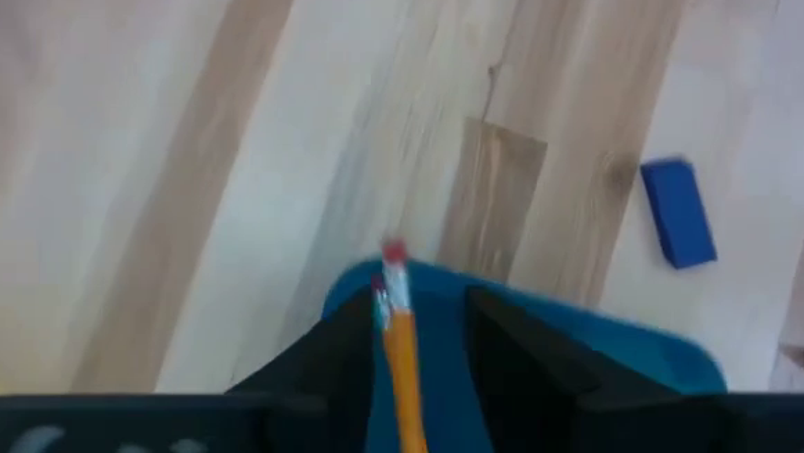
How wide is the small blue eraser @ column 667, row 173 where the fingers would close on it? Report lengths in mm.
About 22 mm
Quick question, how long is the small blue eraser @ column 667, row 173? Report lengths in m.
About 0.049 m
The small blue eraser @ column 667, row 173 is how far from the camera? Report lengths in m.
About 0.201 m
